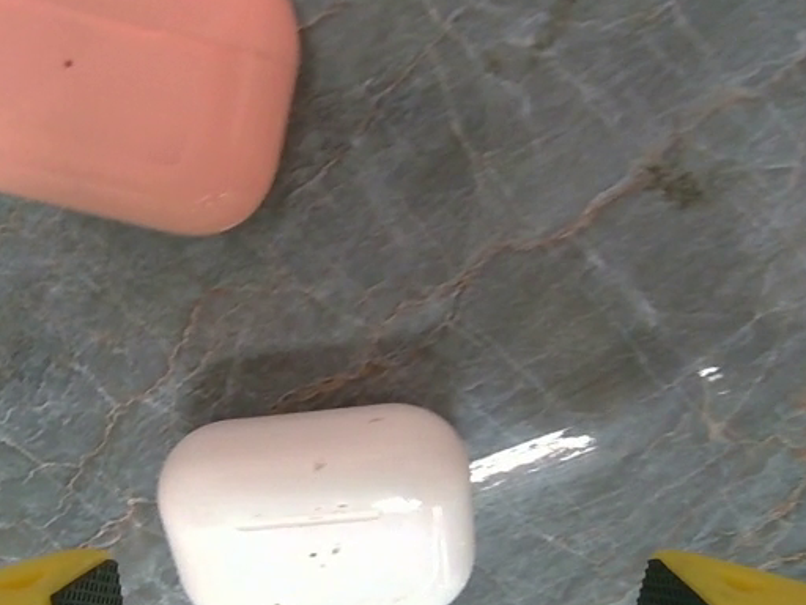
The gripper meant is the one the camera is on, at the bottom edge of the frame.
Q1. you're the gripper. is the salmon pink charging case at (x=110, y=95) less than 3.8 centimetres from your fingertips?
[A] No [B] Yes
A1. A

